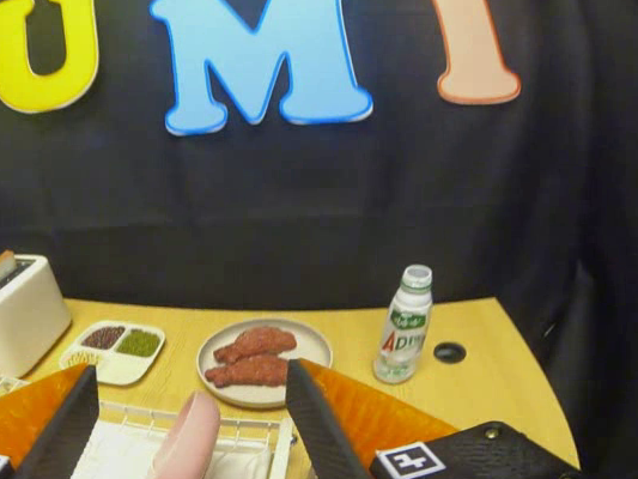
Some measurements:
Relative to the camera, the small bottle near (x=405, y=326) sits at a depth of 0.47 metres.
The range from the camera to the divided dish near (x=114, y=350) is 0.56 metres.
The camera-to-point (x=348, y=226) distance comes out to 0.71 metres.
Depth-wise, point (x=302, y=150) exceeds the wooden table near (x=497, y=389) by 0.16 metres.
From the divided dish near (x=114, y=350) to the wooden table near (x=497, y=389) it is 0.61 metres.
